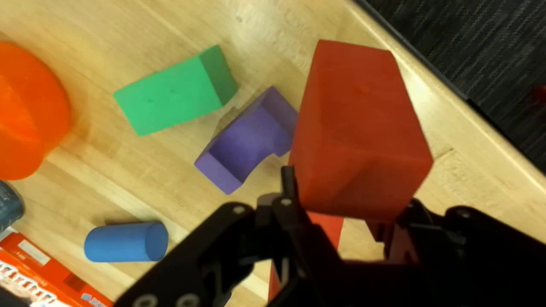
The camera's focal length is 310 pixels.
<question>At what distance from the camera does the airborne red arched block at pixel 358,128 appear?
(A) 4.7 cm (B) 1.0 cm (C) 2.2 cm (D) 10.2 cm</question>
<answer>(D) 10.2 cm</answer>
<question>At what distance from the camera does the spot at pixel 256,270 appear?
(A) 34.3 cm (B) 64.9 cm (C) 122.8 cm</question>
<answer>(A) 34.3 cm</answer>
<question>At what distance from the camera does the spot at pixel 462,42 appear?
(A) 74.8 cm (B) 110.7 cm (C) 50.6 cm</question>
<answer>(B) 110.7 cm</answer>
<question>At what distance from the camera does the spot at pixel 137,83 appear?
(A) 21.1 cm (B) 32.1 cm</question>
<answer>(A) 21.1 cm</answer>
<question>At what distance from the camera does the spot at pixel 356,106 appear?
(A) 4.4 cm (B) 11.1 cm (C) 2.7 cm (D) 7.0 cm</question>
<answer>(B) 11.1 cm</answer>
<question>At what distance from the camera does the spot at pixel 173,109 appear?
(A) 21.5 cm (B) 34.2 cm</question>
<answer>(A) 21.5 cm</answer>
